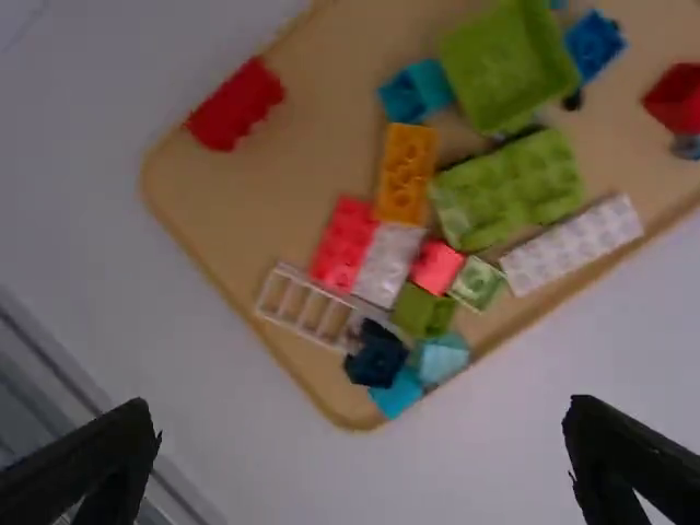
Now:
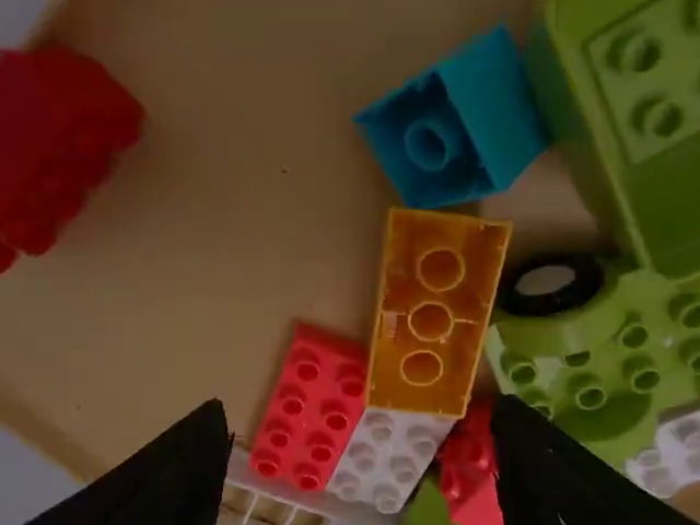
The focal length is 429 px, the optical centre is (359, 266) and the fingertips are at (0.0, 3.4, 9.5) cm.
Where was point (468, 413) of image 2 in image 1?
[425, 239]
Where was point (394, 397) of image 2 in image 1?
[389, 216]
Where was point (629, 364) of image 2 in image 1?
[493, 200]
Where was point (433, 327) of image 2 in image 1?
[408, 180]
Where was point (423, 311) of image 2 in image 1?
[404, 172]
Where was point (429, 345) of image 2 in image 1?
[406, 189]
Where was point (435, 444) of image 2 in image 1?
[410, 259]
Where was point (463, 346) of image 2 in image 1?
[420, 190]
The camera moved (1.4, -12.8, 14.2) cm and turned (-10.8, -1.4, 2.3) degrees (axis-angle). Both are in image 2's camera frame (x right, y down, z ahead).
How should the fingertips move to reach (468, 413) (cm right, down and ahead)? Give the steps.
Match in image 1: (425, 239)
Lens distortion: small
With the camera's turn undone = (425, 239) rotated by (10.8, 1.4, -2.3) degrees = (435, 153)
Disparity in y = 153 − 413 = -260 px
Pixels from centre = 153 − 266 = -113 px
Depth = (focal length × move down − pixels from centre × move ahead) ÷ disparity = (429 × (-12.8) − (-113) × 14.2) ÷ (-260) = (-5491.2 − (-1604.6)) ÷ (-260) = -3886.6 ÷ (-260) = 14.9 cm
Right of the camera = (x − centre x) × depth ÷ focal length = (468 − 359) × 14.9 ÷ 429 = 3.8 cm
Down from the camera = (y − centre y) × depth ÷ focal length = (413 − 266) × 14.9 ÷ 429 = 5.1 cm
Offset = (right, down, depth) − fingertips = (3.8, 5.1, 14.9) − (0.0, 3.4, 9.5) = (3.8, 1.7, 5.4) cm
Between the fingers? no
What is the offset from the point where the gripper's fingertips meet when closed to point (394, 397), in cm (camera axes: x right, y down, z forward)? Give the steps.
Match in image 1: (389, 216)
Lens distortion: small
With the camera's turn undone = (389, 216) rotated by (10.8, 1.4, -2.3) degrees = (397, 130)
Disparity in y = 130 − 397 = -267 px
Pixels from centre = 130 − 266 = -136 px
Depth = (focal length × move down − pixels from centre × move ahead) ÷ disparity = (429 × (-12.8) − (-136) × 14.2) ÷ (-267) = (-5491.2 − (-1931.2)) ÷ (-267) = -3560 ÷ (-267) = 13.3 cm
Right of the camera = (x − centre x) × depth ÷ focal length = (394 − 359) × 13.3 ÷ 429 = 1.1 cm
Down from the camera = (y − centre y) × depth ÷ focal length = (397 − 266) × 13.3 ÷ 429 = 4.1 cm
Offset = (right, down, depth) − fingertips = (1.1, 4.1, 13.3) − (0.0, 3.4, 9.5) = (1.1, 0.7, 3.8) cm
Between the fingers? no
